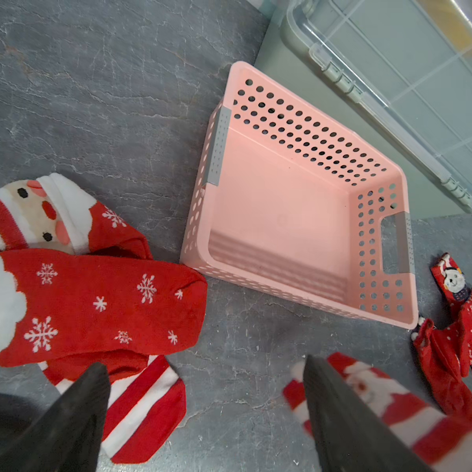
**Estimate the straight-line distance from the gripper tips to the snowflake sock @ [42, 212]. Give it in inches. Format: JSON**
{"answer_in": 7.5}

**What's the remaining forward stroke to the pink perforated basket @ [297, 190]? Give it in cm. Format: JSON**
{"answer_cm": 30.3}

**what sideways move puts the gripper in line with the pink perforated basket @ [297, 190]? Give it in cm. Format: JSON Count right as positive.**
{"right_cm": 13.4}

